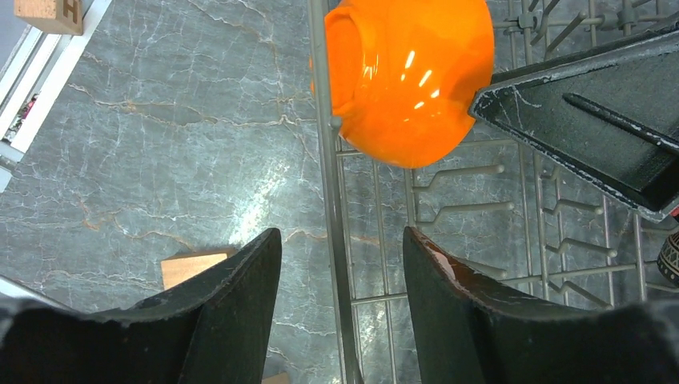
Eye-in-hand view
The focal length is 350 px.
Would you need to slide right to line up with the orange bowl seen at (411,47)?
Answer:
yes
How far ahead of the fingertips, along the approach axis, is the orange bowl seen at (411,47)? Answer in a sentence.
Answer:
Measured along the approach axis, the fingertips are short of the orange bowl seen at (411,47) by 71 millimetres.
